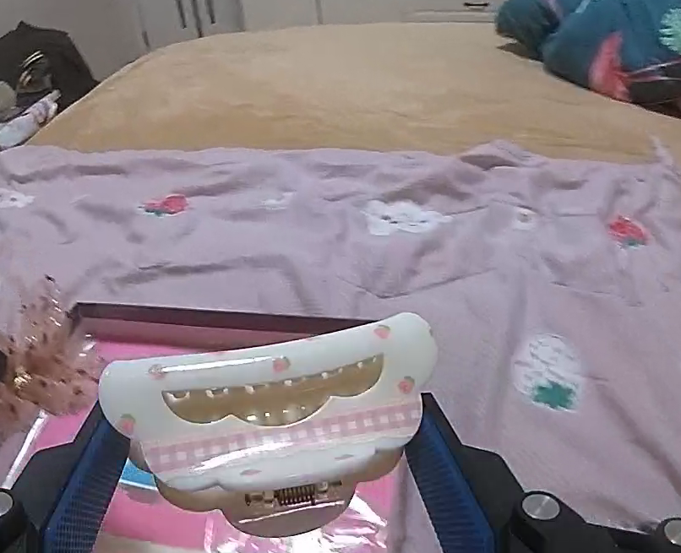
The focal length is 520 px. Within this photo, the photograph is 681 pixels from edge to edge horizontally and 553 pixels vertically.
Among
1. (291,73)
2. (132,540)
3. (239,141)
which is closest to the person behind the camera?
(132,540)

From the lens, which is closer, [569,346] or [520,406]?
[520,406]

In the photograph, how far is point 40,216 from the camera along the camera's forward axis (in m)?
0.63

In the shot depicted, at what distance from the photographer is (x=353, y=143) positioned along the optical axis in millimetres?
773

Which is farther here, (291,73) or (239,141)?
(291,73)

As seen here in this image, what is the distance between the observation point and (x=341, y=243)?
536 millimetres

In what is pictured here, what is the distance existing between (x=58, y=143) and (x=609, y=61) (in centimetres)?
113.7

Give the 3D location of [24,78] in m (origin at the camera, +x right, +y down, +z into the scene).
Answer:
(-1.322, -0.863, 1.800)

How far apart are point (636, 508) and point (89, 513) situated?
1.121ft

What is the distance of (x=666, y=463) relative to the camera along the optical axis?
0.30 m

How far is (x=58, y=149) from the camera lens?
820 millimetres

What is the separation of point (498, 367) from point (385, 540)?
162 mm

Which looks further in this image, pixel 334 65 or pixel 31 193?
pixel 334 65

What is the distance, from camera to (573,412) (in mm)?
350

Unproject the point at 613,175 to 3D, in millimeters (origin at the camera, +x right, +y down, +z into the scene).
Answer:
(374, -133, 624)

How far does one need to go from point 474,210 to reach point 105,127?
745mm

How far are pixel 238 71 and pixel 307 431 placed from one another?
1221 millimetres

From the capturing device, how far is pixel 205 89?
3.530ft

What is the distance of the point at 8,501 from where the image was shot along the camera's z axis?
0.06 m

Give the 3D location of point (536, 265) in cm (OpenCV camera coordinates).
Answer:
(19.5, -1.0, 48.9)

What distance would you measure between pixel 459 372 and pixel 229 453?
320mm

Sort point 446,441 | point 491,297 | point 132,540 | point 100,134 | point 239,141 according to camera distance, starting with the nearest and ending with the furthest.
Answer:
point 446,441, point 132,540, point 491,297, point 239,141, point 100,134

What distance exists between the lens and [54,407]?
240 millimetres
